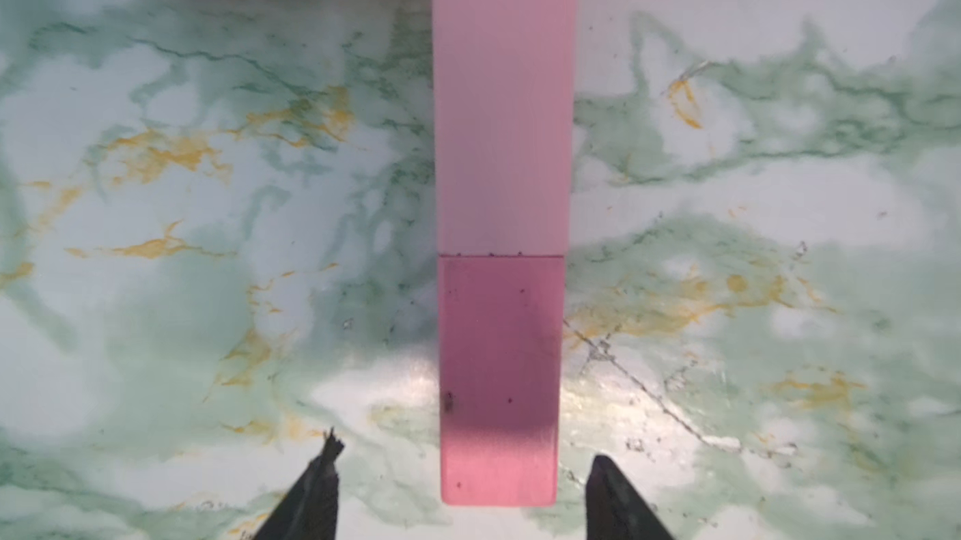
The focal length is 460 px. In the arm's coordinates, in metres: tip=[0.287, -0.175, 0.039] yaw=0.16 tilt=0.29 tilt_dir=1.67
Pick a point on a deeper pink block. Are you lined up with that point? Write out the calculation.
Deeper pink block: pixel (498, 376)
Spot straight below the gripper: (452, 438)
Gap right in the picture ≈ 0.011 m
Gap up in the picture ≈ 0.016 m
Picture right, in the arm's axes = (cos(yaw), sin(yaw)) = (cos(0.16), sin(0.16)) = (0.987, 0.159)
Picture up, in the arm's axes = (-sin(yaw), cos(yaw)) = (-0.159, 0.987)
Move = gap right × picture right + gap up × picture up = 0.011 × (0.987, 0.159) + 0.016 × (-0.159, 0.987) = (0.008, 0.018) m
New position = tip + move = (0.287, -0.175) + (0.008, 0.018) = (0.295, -0.157) m
Distance to move = √(0.008² + 0.018²) = 0.01970 m
Lined up (within 0.02 m)? 0.01970 < 0.02, so yes
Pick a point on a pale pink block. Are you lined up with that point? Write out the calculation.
Pale pink block: pixel (498, 99)
Spot straight below the gripper: (452, 438)
Gap right in the picture ≈ 0.010 m
Gap up in the picture ≈ 0.073 m
Picture right, in the arm's axes = (cos(yaw), sin(yaw)) = (cos(0.16), sin(0.16)) = (0.987, 0.159)
Picture up, in the arm's axes = (-sin(yaw), cos(yaw)) = (-0.159, 0.987)
Move = gap right × picture right + gap up × picture up = 0.010 × (0.987, 0.159) + 0.073 × (-0.159, 0.987) = (-0.002, 0.074) m
New position = tip + move = (0.287, -0.175) + (-0.002, 0.074) = (0.285, -0.101) m
Distance to move = √((-0.002)² + 0.074²) = 0.074 m
Lined up (within 0.02 m)? 0.074 ≥ 0.02, so no
